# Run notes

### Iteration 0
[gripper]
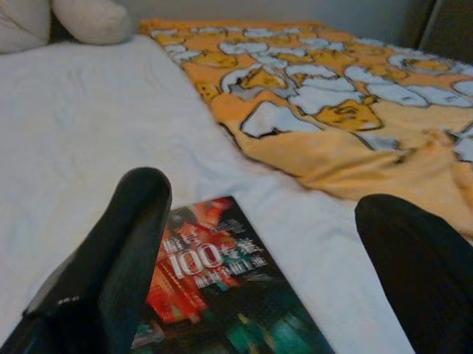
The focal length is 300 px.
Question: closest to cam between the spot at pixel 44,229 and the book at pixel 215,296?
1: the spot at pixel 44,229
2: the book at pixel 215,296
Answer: 2

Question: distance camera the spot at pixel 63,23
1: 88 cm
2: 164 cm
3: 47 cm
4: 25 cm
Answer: 1

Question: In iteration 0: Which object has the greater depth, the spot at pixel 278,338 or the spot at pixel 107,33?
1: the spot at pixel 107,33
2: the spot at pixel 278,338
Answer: 1


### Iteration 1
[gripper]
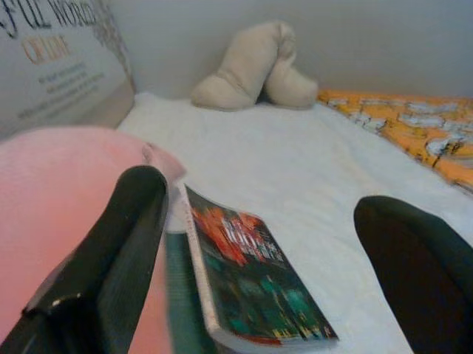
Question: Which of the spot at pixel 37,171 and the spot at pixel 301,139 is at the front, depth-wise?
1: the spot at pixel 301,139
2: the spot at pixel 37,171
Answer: 2

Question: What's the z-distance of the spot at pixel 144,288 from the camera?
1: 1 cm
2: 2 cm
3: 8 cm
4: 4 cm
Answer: 3

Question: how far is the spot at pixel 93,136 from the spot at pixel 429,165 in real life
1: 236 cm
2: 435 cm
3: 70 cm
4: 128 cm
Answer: 3

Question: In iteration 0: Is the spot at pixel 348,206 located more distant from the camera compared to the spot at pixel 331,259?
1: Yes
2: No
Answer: 1


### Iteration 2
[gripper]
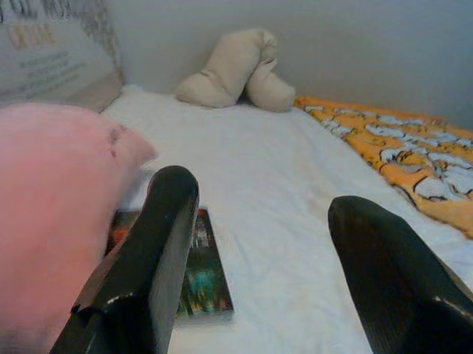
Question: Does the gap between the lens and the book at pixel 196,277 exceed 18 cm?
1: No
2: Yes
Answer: 2

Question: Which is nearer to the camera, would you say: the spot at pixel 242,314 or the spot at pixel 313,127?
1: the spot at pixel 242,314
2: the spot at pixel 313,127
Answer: 1

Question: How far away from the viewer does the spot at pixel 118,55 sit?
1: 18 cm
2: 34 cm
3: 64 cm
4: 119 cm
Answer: 4

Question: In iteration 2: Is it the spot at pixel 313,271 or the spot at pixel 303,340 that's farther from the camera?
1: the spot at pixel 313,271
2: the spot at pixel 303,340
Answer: 1

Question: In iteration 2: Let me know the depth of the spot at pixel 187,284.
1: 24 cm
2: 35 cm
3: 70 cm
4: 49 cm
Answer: 2


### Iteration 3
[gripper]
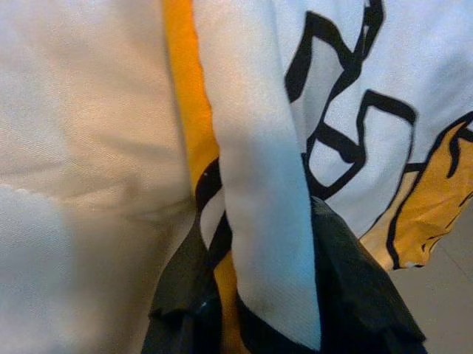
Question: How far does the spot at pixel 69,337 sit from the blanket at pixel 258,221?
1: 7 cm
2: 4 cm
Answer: 1

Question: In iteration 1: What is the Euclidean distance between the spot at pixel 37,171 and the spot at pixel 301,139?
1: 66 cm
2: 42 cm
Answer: 1

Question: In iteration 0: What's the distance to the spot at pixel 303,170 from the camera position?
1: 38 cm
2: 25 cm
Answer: 1


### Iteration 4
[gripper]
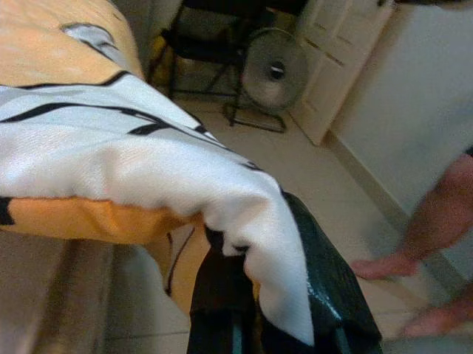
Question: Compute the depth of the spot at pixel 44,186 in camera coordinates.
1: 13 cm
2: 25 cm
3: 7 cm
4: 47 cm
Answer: 3

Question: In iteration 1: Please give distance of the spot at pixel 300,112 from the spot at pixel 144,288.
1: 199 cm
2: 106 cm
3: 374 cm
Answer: 2

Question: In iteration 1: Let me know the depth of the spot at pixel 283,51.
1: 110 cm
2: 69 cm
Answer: 1

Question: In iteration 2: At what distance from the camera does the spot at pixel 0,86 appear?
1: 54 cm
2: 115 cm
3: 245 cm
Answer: 1

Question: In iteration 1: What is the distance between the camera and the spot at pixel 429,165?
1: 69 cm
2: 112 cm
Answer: 1

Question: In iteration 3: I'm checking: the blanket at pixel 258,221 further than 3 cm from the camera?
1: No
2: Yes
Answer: 2

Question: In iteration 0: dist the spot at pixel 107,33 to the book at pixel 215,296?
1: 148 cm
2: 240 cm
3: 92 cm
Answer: 3

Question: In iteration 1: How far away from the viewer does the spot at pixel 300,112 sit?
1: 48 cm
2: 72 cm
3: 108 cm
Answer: 3

